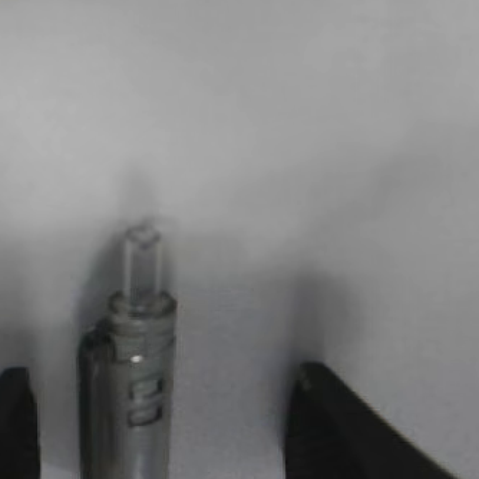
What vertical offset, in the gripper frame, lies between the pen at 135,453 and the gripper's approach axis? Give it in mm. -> Nudge it 6 millimetres down.
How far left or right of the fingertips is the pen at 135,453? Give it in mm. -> My estimate is 4 millimetres left.
